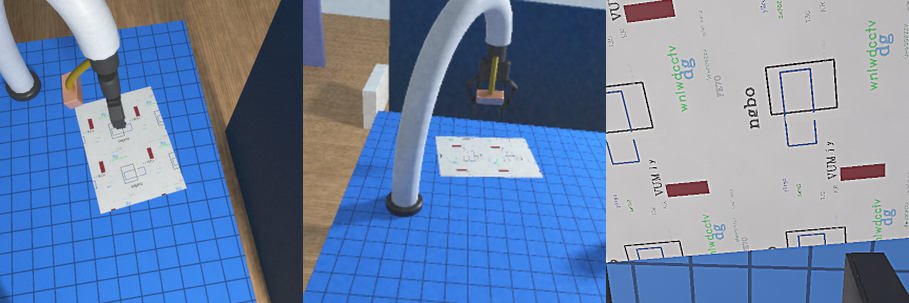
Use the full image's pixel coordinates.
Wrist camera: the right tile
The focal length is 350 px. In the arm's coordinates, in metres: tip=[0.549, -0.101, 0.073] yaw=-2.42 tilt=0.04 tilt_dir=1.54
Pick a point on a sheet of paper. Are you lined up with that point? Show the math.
Sheet of paper: pixel (741, 90)
Going straight down, the gripper lands at: (754, 112)
Error right in the picture ≈ -0.008 m
Error up in the picture ≈ 0.015 m
Picture right, in the arm's axes = (cos(yaw), sin(yaw)) = (cos(-2.42), sin(-2.42)) = (-0.751, -0.661)
Picture up, in the arm's axes = (-sin(yaw), cos(yaw)) = (0.661, -0.751)
Move = error right * picture right + error up * picture up = -0.008 * (-0.751, -0.661) + 0.015 * (0.661, -0.751) = (0.016, -0.006) m
Target = tip + move = (0.549, -0.101) + (0.016, -0.006) = (0.565, -0.107) m
Distance to move = sqrt(0.016^2 + (-0.006)^2) = 0.017 m
Lined up (within 0.02 m)? 0.017 < 0.02, so yes
